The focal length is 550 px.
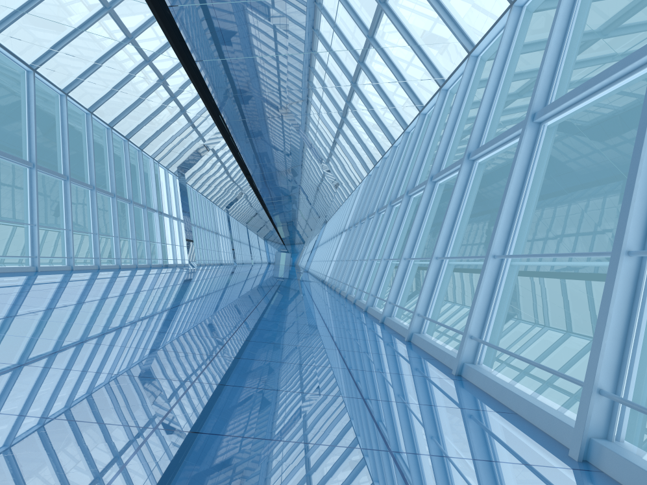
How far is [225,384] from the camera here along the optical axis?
368 cm

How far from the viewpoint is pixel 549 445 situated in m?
3.12

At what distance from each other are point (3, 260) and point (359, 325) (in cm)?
2892

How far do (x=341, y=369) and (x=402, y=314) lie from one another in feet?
48.2

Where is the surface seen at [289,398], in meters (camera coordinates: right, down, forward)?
(-0.19, 0.83, 3.50)

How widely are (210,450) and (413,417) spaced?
4.23ft

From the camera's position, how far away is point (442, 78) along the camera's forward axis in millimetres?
10432

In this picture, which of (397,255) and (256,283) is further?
(397,255)

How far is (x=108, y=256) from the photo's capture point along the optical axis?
1272 inches

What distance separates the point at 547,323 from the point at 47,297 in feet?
89.4

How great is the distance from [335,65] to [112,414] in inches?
289

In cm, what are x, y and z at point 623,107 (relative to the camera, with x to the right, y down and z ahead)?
(2167, -938, 3864)

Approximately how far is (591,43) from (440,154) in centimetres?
3723

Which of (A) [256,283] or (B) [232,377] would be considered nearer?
(B) [232,377]

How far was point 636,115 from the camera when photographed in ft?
128

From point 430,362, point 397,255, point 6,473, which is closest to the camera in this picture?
point 6,473

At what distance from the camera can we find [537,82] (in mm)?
5040

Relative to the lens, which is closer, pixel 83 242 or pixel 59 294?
pixel 59 294

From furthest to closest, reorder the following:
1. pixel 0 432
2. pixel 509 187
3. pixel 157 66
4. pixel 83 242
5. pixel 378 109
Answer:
pixel 83 242 > pixel 378 109 > pixel 157 66 > pixel 509 187 > pixel 0 432

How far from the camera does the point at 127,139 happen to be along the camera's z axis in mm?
20412

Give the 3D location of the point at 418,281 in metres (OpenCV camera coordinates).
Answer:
(3.16, 1.18, 19.40)

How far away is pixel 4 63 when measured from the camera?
36001 mm

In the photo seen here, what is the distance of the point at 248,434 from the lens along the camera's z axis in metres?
2.75
